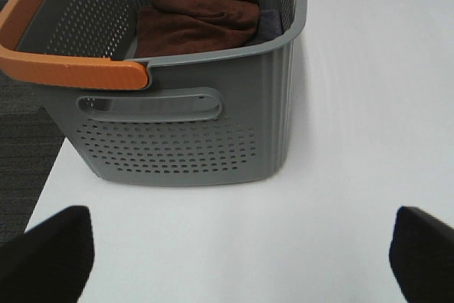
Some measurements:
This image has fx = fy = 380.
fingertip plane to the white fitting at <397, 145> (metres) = no white fitting in view
orange handle (x, y) = <46, 57>
